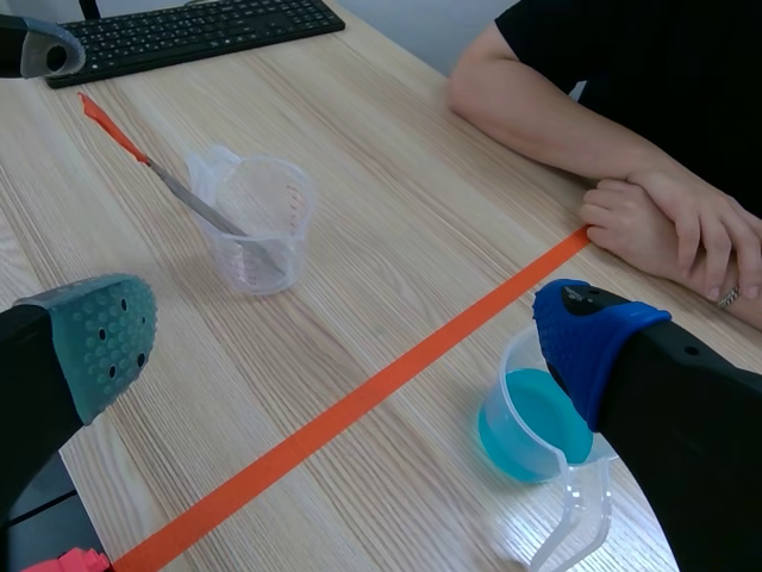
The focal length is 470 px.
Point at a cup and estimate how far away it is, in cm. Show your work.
Location: (266, 196)
Endpoints: (231, 283), (257, 156)
Size in pixels = √((257 - 231)² + (283 - 156)²) = 130 px
True size ≈ 10.6 cm
Depth = focal length · true size / size in pixels = 470 · 10.6 / 130 = 38.3 cm
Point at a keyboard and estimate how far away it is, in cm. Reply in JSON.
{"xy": [147, 41], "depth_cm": 59.8}
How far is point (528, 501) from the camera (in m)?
0.33
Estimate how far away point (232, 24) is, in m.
0.66
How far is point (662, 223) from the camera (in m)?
0.46
